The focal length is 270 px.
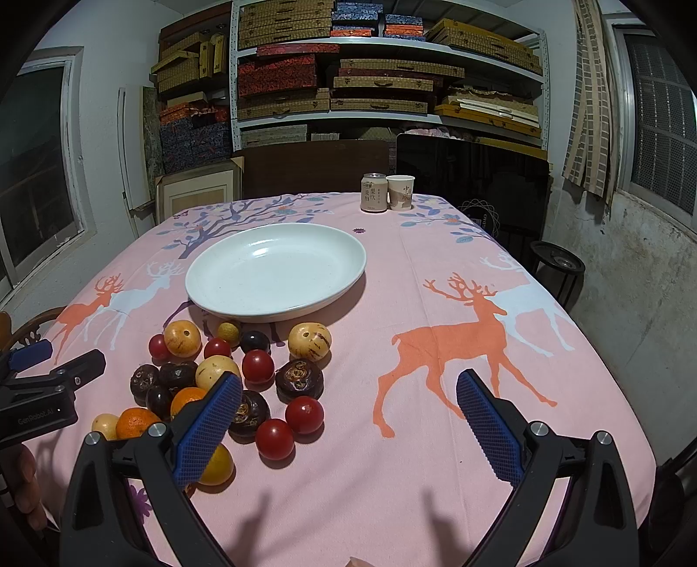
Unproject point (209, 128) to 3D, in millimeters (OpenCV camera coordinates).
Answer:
(-887, -1064, 1268)

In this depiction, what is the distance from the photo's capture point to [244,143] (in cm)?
131.9

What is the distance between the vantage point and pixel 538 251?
1214 mm

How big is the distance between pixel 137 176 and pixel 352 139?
4.531 feet

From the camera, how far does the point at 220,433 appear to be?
83 mm

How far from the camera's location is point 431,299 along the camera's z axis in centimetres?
33.4

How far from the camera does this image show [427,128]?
128.2cm

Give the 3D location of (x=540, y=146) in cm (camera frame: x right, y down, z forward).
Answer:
(124.1, -98.0, 121.1)

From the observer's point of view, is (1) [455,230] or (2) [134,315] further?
(1) [455,230]

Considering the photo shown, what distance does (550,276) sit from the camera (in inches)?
55.57

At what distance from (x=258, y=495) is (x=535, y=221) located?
1.88m

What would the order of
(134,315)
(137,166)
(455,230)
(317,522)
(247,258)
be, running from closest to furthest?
(317,522) → (134,315) → (247,258) → (455,230) → (137,166)

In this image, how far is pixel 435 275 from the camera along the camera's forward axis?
0.38 meters

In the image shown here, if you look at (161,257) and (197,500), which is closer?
(197,500)

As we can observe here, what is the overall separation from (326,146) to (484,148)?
0.88 meters

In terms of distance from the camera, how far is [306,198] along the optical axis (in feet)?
2.40

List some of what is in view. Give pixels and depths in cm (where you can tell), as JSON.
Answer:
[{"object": "drink can", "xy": [373, 192], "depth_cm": 60.4}, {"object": "black stool", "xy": [560, 262], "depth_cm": 110.2}, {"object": "paper cup", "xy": [400, 192], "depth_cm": 61.5}, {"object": "empty white plate", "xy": [275, 270], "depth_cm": 39.1}, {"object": "orange", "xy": [189, 399]}]

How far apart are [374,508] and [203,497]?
12.5 centimetres
